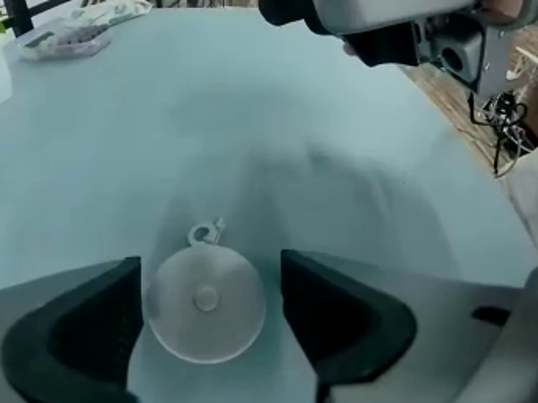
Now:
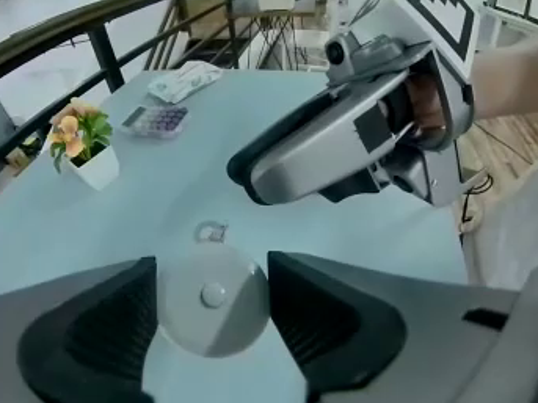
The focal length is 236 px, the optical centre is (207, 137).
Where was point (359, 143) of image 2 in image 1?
moved
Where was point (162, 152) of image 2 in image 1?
[72, 73]
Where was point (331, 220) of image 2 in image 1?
[314, 111]
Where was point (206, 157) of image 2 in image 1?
[133, 67]
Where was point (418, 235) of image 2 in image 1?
[416, 124]
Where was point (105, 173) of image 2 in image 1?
out of view
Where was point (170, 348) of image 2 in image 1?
hidden
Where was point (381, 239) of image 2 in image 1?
[381, 127]
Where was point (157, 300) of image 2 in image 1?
on the gripper
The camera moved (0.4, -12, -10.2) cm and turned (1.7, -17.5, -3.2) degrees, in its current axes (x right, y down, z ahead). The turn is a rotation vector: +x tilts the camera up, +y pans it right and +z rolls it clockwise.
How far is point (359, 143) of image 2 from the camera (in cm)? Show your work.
Same point in image 1: it moved, so can't triangulate
Estimated depth ≈ 10.6 cm
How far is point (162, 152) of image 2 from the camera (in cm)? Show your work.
Same point in image 1: (72, 73)
Lens distortion: too large to triangulate
Estimated depth ≈ 44.0 cm
